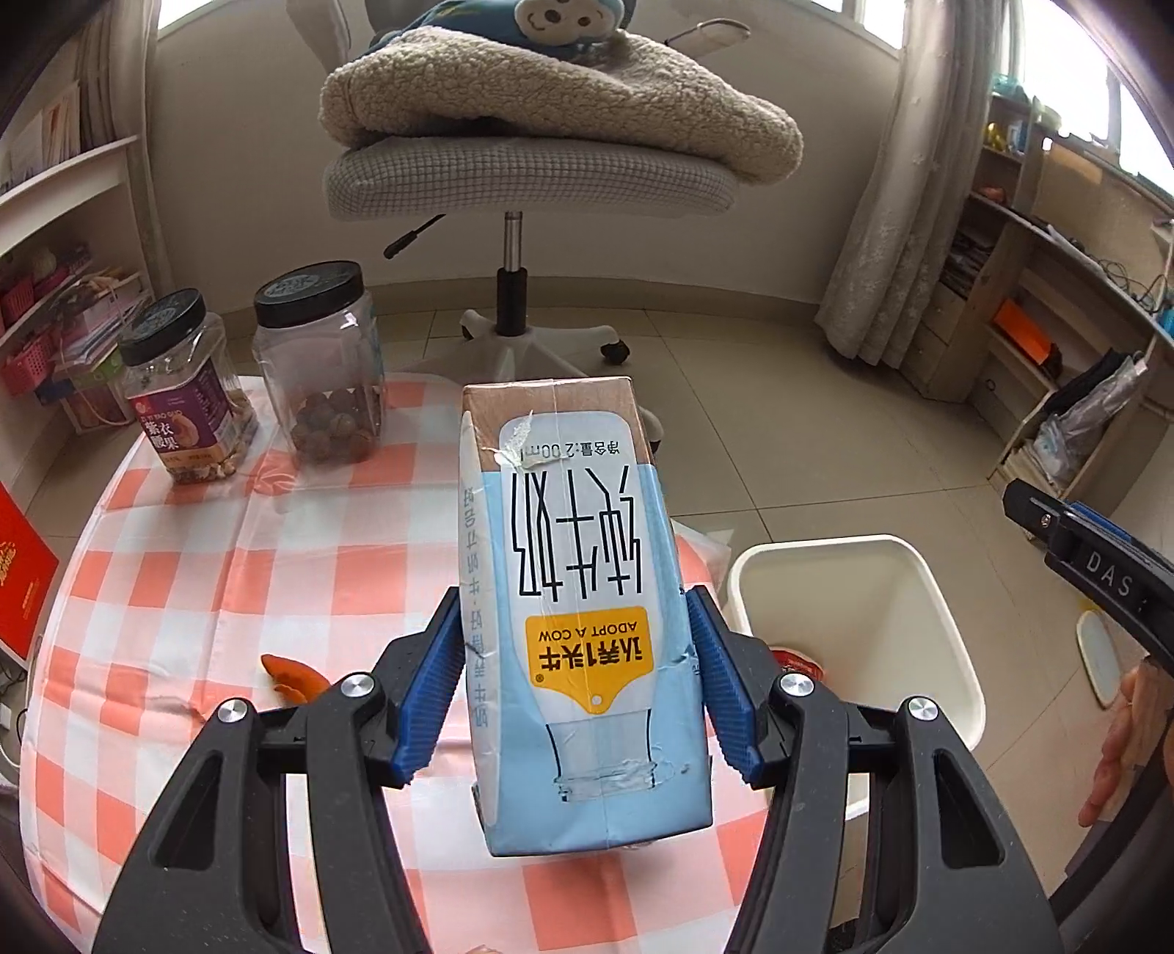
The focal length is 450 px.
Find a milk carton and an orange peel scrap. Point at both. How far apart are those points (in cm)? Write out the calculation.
Milk carton: at (580, 573), depth ~ 9.9 cm
Orange peel scrap: at (294, 676), depth ~ 21.7 cm
Offset across the image ~ 19.7 cm
Depth offset = 21.7 - 9.9 = 11.8 cm
Total distance = sqrt(offset across the image**2 + depth offset**2) = sqrt(19.7**2 + 11.8**2) = 23.0 cm
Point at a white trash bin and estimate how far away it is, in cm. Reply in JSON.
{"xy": [941, 613], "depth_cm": 30.1}
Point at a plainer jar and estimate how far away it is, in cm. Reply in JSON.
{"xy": [323, 368], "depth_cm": 30.0}
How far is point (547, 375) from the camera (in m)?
0.750
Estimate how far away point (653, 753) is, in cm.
8.4
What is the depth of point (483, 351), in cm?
73.1
